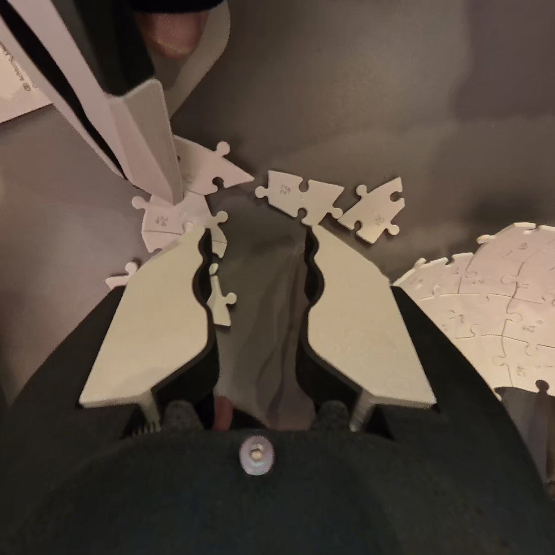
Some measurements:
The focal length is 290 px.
Pick the nearer of pixel x=314, y=197 and pixel x=424, y=440.
That's pixel x=424, y=440.
What distance separates pixel x=322, y=232 from the camera?
4.7 inches.
How far away does pixel x=319, y=364 sit from the point where this was shot?
Looks like 2.8 inches.
Determine the distance from pixel x=314, y=197 to pixel x=322, y=232.
I get 1.6 inches.
Which has more distance from the camera: pixel x=524, y=278 or pixel x=48, y=373?
Pixel x=524, y=278 is farther.
What distance is pixel x=389, y=63 from the camera at?
5.7 inches or so.
How distant is pixel x=524, y=278 from pixel x=319, y=364?
Looks like 6.4 inches.
Not the pixel distance, the real one: how far is pixel x=389, y=63 from pixel x=424, y=440?
6.6 inches or so.
